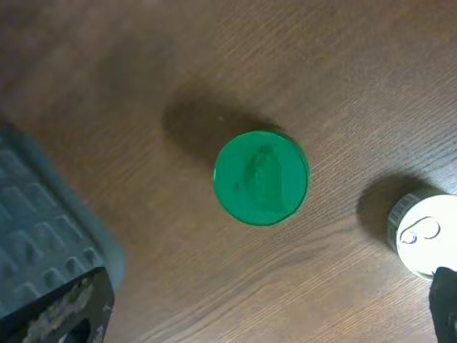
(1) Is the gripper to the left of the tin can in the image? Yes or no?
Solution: yes
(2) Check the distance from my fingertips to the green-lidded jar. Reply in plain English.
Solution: Distance is 11.8 cm.
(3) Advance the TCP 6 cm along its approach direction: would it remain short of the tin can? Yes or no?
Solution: yes
